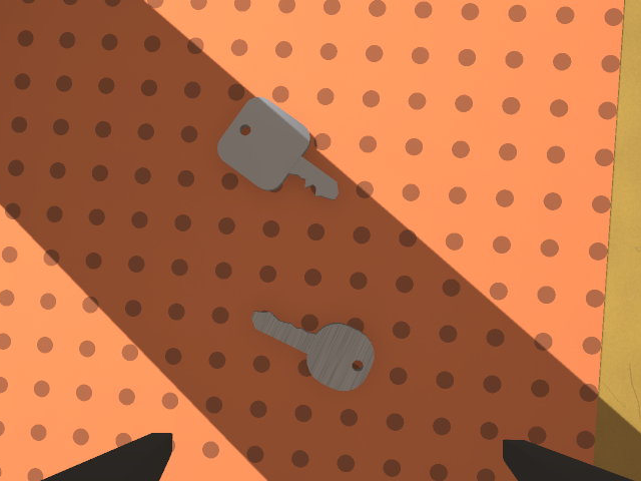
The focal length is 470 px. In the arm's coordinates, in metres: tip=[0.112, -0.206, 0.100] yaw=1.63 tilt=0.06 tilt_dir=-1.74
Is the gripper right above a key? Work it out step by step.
Key: at (325, 350)
Where the gripper would land: (334, 380)
Gap right in the picture ≈ -0.003 m
Gap up in the picture ≈ 0.011 m
Picture right, in the arm's axes = (cos(yaw), sin(yaw)) = (cos(1.63), sin(1.63)) = (-0.059, 0.998)
Picture up, in the arm's axes = (-sin(yaw), cos(yaw)) = (-0.998, -0.059)
Move = gap right * picture right + gap up * picture up = -0.003 * (-0.059, 0.998) + 0.011 * (-0.998, -0.059) = (-0.011, -0.004) m
Goal = tip + move = (0.112, -0.206) + (-0.011, -0.004) = (0.101, -0.210) m
Length of the move = sqrt((-0.011)^2 + (-0.004)^2) = 0.012 m
Lined up (within 0.02 m)? 0.012 < 0.02, so yes
